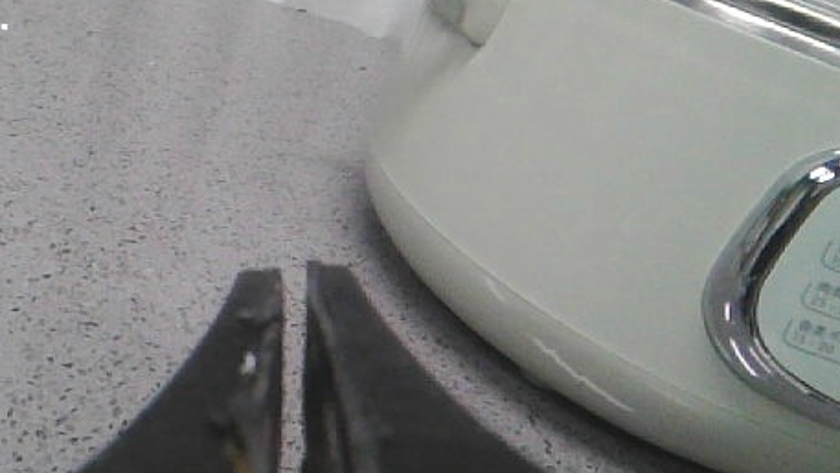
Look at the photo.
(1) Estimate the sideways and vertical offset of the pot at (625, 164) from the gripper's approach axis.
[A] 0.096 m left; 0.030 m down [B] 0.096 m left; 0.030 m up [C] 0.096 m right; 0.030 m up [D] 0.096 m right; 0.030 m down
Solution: [D]
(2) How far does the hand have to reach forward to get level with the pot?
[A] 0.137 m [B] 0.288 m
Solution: [A]
